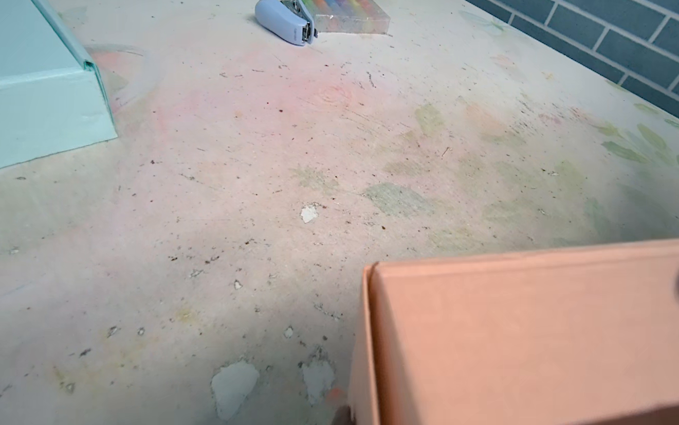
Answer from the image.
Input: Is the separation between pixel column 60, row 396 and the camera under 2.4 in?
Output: no
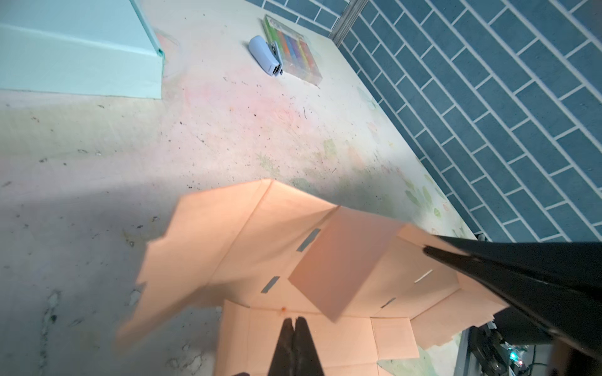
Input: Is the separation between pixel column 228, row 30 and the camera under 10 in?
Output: no
